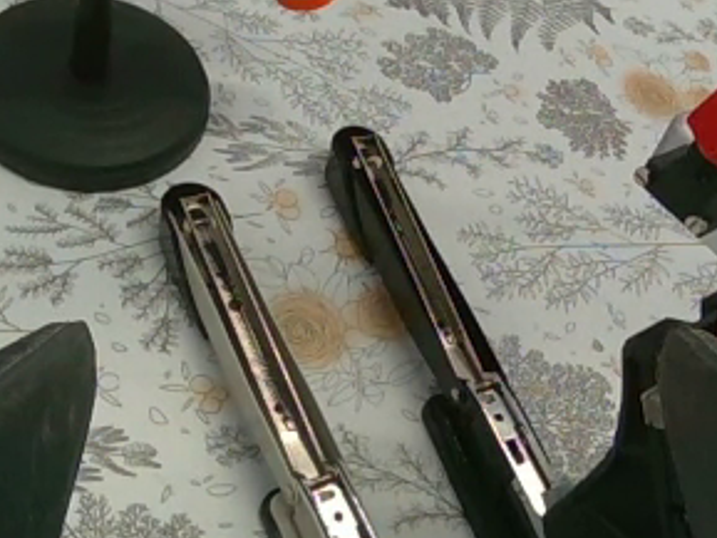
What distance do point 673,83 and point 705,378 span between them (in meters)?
0.507

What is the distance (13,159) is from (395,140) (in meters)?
0.188

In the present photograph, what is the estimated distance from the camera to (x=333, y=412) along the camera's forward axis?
41.0cm

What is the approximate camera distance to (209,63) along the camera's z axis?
501mm

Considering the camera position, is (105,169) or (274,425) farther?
(105,169)

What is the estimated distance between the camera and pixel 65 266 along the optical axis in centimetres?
41.5

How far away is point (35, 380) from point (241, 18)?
0.426m

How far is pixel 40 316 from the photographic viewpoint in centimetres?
40.0

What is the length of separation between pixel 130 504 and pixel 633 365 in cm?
19.7

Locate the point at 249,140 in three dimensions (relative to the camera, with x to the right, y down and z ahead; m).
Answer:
(-0.053, -0.064, 0.480)

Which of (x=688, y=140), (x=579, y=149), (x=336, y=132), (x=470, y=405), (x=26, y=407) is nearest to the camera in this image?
(x=26, y=407)

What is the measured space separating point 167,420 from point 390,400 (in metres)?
0.095

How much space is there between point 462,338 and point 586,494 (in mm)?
106

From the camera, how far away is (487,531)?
0.390 m

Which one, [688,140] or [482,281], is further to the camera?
[482,281]

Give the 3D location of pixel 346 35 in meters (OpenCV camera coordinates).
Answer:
(-0.007, -0.130, 0.539)

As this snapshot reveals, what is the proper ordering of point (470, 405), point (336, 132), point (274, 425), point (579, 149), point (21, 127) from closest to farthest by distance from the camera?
point (274, 425) < point (470, 405) < point (21, 127) < point (336, 132) < point (579, 149)

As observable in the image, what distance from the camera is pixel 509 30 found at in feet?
1.906

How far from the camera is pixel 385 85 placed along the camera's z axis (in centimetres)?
52.6

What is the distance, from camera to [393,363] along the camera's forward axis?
1.415 ft

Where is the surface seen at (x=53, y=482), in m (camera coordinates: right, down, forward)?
(-0.041, 0.029, 0.134)

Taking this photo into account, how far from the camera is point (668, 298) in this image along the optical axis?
495mm

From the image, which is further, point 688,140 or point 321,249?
point 321,249
